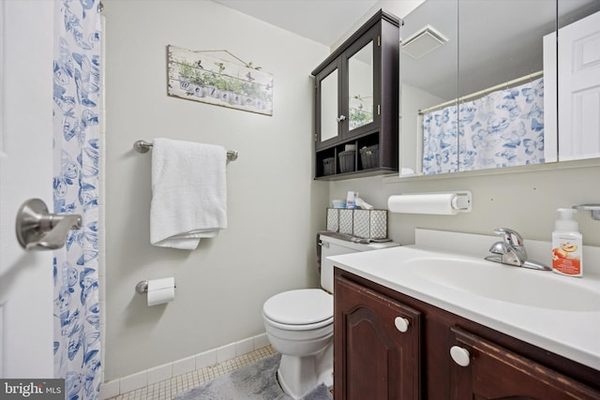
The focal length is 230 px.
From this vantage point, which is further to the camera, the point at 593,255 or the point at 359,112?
the point at 359,112

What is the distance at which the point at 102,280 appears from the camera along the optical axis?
1160 mm

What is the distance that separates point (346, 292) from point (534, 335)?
50 centimetres

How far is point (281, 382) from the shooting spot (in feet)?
4.06

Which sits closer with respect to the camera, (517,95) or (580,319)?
(580,319)

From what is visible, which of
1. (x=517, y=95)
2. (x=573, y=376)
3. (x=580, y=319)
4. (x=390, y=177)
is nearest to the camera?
(x=573, y=376)

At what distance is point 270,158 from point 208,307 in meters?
1.05

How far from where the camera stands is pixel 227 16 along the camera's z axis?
148 centimetres

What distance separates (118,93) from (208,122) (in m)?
0.45

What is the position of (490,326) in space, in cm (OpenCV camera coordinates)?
(40, 26, 48)

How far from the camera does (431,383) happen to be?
1.89 ft

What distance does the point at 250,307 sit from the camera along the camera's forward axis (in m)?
1.56

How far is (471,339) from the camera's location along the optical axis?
50cm

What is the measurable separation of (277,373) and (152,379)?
27.0 inches

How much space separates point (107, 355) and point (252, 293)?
79 centimetres

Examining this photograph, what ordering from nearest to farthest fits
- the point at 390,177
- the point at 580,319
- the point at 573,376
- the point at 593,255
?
the point at 573,376
the point at 580,319
the point at 593,255
the point at 390,177

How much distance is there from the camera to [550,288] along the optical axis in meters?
0.68

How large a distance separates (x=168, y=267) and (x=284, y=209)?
0.81m

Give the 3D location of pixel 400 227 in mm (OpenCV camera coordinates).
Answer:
(571, 154, 1302)

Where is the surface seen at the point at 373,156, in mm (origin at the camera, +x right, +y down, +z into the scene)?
(411, -241, 1284)

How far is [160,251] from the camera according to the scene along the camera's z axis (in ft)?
4.27

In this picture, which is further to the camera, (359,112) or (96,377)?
(359,112)

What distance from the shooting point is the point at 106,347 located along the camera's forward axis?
3.90 ft
